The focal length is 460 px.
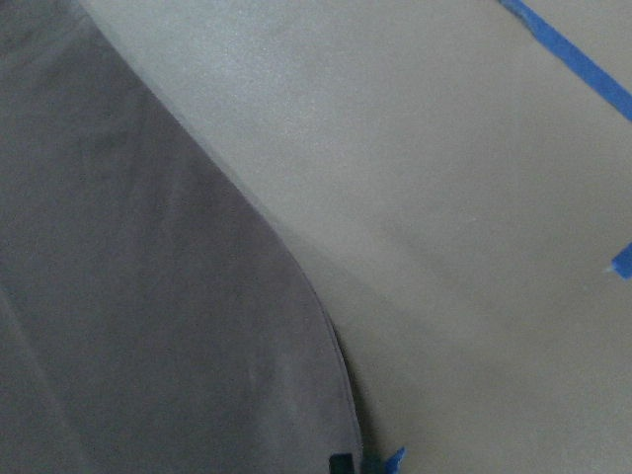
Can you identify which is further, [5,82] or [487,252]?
[5,82]

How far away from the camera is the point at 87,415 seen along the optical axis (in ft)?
0.70

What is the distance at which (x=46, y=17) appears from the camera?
26.4 centimetres

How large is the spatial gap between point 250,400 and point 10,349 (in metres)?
0.12

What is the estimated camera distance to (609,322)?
0.637 ft

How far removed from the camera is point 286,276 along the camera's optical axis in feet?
0.71

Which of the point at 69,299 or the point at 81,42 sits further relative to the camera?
the point at 81,42

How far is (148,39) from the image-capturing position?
252mm

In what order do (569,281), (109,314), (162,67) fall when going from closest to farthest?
1. (569,281)
2. (109,314)
3. (162,67)

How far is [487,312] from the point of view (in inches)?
7.93

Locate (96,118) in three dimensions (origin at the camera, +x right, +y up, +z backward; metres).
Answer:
(-0.118, 0.062, -0.244)

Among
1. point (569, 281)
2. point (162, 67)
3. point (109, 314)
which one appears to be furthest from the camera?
point (162, 67)

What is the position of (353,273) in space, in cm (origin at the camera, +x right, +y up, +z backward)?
(1.7, -1.7, -21.2)

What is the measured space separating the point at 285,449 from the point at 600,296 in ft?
0.50

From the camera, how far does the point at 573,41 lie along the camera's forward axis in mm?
220

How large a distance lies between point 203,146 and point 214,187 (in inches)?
0.90

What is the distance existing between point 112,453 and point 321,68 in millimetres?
211

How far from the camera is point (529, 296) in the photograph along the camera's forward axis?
0.20 meters

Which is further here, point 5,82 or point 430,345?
point 5,82

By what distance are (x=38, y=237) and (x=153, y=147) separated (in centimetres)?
7.5

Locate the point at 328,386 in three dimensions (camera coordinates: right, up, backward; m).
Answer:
(0.005, -0.067, -0.202)

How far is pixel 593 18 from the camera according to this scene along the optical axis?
0.726 feet

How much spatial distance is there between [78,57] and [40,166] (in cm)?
6.5
